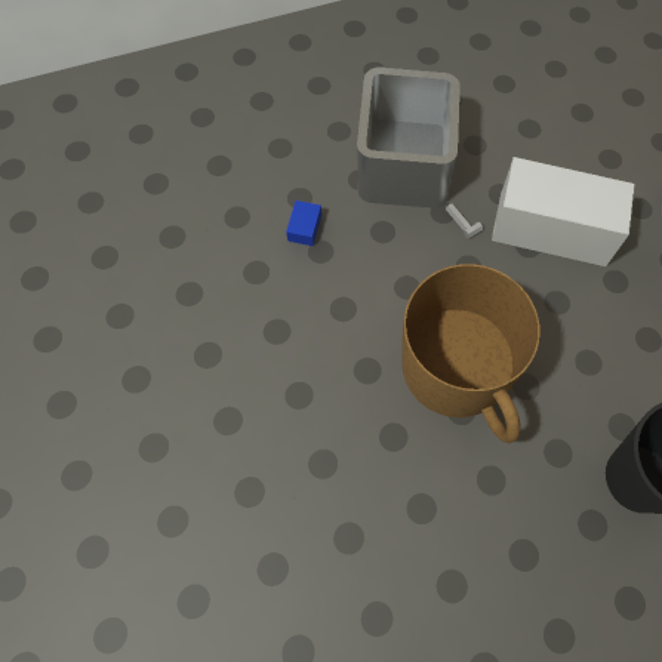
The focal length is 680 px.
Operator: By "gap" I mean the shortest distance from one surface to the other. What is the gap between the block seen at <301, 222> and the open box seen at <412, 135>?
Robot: 4.0 centimeters
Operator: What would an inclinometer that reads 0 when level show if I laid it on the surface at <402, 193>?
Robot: 90 deg
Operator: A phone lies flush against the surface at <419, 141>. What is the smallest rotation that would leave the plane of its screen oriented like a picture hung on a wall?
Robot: 90 deg
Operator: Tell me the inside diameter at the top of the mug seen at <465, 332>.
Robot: 9.6 centimeters
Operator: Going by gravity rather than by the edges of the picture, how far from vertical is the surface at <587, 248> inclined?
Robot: 0 deg
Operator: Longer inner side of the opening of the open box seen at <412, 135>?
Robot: 8.2 centimeters
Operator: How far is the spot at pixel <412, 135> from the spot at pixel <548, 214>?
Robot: 16.8 centimeters
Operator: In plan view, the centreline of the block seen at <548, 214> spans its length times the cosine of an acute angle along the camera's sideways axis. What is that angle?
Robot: 15 deg
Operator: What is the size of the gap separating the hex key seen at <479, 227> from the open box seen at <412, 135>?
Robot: 0.6 centimeters
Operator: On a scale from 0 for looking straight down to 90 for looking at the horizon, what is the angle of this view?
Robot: 21 deg
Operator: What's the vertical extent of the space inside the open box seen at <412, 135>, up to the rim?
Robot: 6.3 centimeters
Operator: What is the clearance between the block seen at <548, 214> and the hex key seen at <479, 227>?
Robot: 1.0 centimeters
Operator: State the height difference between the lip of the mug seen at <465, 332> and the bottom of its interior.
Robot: 7.9 centimeters
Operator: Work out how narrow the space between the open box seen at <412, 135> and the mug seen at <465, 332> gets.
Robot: 10.4 centimeters
